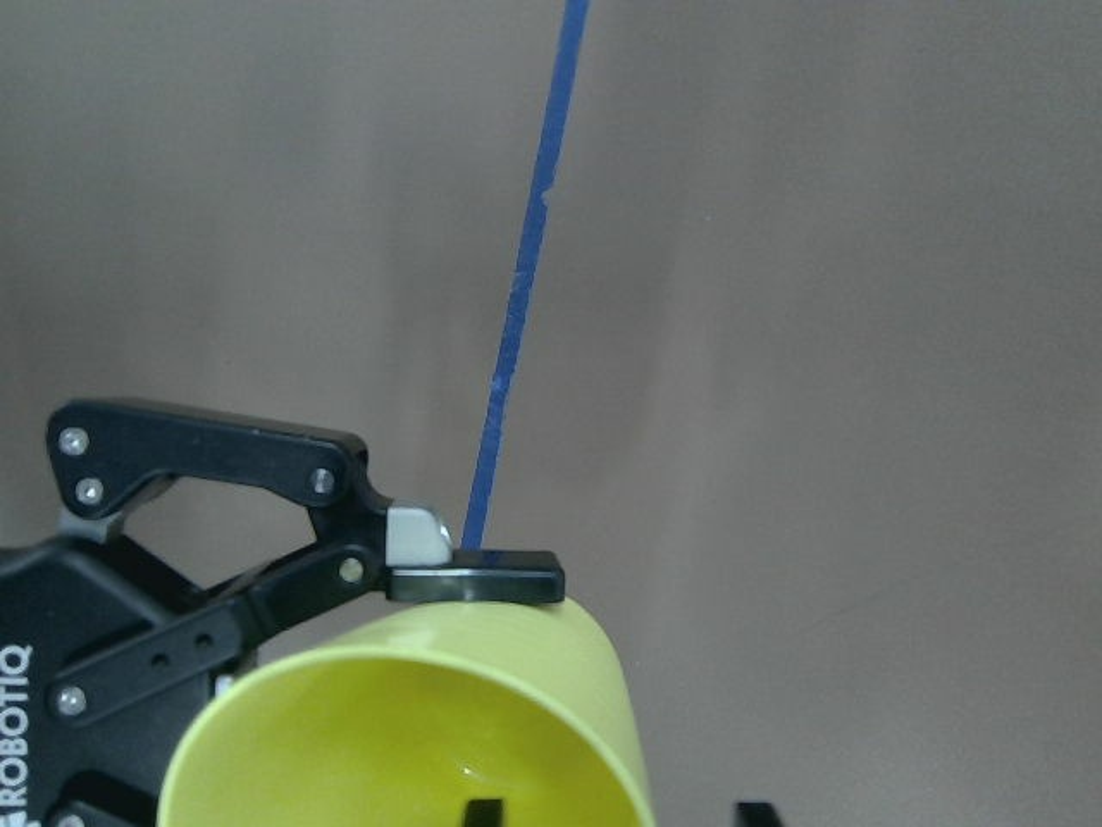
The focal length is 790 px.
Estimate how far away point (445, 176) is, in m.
0.350
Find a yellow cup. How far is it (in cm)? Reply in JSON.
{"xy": [438, 707], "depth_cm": 19.5}
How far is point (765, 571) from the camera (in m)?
0.309
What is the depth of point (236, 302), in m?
0.405
